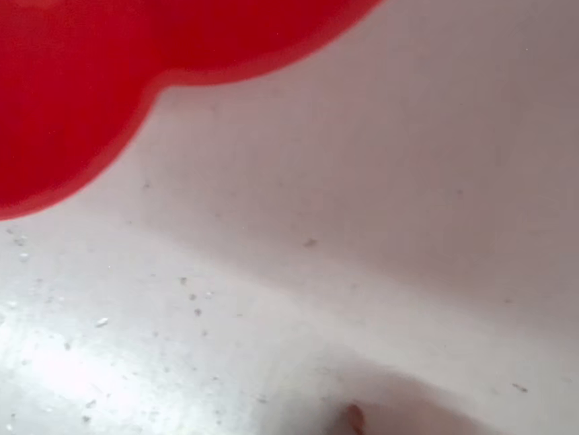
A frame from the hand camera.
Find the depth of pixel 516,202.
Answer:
16.1 cm.
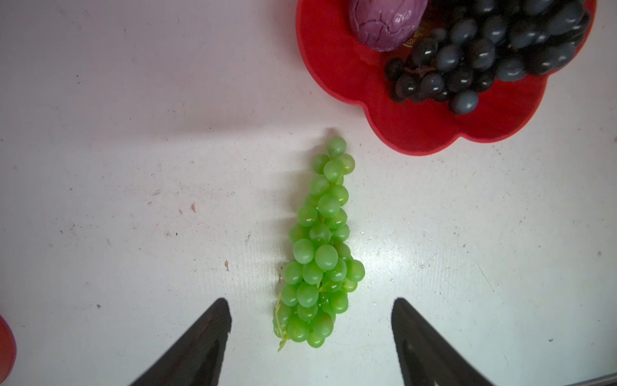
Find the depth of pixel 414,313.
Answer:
8.3 cm.
